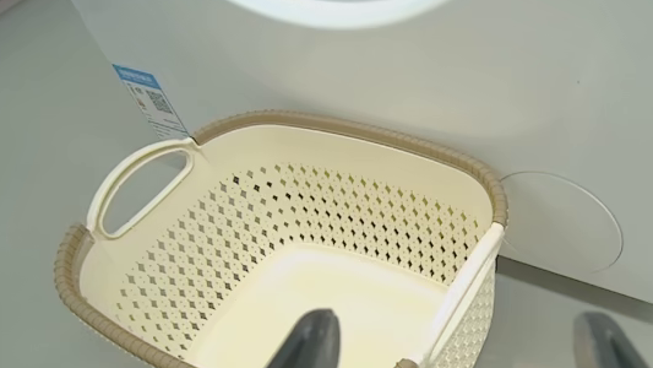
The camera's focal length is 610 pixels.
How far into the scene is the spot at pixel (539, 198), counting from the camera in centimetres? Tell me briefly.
Roughly 42.8 cm from the viewpoint.
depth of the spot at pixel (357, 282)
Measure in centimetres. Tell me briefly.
Somewhere near 54.3 cm.
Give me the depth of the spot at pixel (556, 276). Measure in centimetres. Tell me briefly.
It's about 49.2 cm away.
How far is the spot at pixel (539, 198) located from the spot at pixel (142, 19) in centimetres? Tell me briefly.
Looks like 37.1 cm.
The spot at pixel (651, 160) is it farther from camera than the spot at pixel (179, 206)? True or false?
False
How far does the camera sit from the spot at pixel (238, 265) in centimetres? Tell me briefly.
The camera is 56.6 cm from the spot at pixel (238, 265).
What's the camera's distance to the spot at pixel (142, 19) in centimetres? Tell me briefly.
58.2 cm.
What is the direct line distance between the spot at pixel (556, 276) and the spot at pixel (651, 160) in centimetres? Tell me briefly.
16.3 cm or so.
